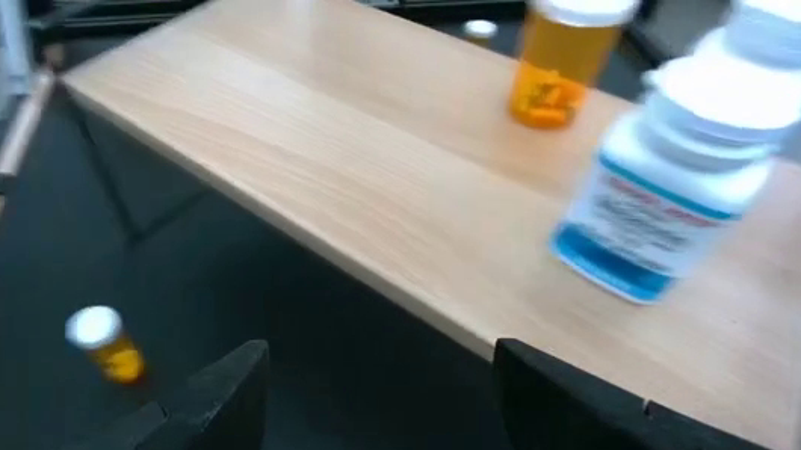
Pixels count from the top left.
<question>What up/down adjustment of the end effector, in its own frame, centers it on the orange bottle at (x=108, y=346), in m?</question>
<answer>down 0.090</answer>
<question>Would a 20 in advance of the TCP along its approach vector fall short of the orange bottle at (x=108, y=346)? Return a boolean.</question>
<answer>False</answer>
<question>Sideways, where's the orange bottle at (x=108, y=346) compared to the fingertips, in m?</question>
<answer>left 0.148</answer>
